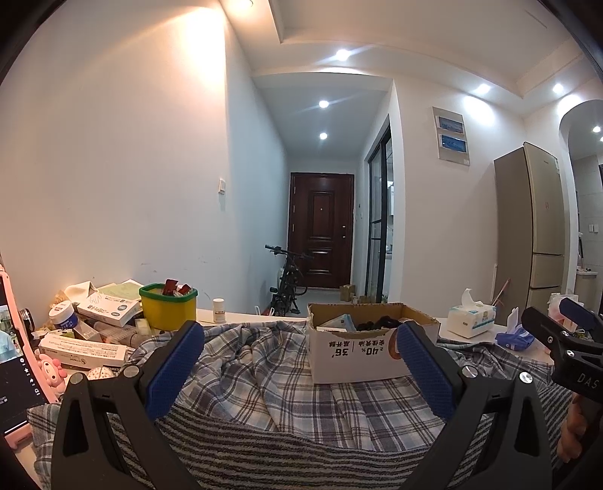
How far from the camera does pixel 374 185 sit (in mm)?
2930

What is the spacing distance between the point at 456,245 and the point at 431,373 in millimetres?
1846

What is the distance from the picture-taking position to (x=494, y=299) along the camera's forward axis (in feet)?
4.716

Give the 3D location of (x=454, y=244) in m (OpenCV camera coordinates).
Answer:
(1.182, -0.076, 1.510)

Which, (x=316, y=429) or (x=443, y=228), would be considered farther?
(x=443, y=228)

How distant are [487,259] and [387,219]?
4.073 feet

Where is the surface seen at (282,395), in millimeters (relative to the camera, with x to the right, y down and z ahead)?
(-26, 198, 284)

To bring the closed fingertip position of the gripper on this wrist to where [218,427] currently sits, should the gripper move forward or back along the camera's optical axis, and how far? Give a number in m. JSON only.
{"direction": "forward", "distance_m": 0.030}

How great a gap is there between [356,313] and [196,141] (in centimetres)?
112.3

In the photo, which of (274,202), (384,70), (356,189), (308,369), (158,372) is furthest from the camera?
(356,189)

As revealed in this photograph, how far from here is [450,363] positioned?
68 millimetres

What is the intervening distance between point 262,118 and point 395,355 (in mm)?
2483

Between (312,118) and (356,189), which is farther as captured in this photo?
(356,189)

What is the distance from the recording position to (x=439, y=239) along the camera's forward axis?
152.1cm

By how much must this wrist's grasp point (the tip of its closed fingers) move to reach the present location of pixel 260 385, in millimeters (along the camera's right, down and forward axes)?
(-56, 145, 150)

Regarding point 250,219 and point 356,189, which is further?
point 356,189

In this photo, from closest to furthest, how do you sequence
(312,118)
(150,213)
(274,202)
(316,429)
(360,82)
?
1. (316,429)
2. (150,213)
3. (360,82)
4. (312,118)
5. (274,202)

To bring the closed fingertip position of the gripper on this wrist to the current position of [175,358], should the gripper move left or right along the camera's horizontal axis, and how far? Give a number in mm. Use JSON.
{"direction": "left", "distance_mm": 51}

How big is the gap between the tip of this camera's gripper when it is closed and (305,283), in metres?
4.226

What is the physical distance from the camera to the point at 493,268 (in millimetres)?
1478

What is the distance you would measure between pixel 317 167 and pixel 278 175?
52.57 inches

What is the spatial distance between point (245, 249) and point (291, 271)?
69.2 cm

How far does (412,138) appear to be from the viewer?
4.876 feet

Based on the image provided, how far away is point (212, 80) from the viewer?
100.3 centimetres

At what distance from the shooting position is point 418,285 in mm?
1556

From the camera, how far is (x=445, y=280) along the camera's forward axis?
5.025 ft

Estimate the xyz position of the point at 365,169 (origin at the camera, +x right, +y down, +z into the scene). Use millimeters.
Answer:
(983, -1305, 3295)
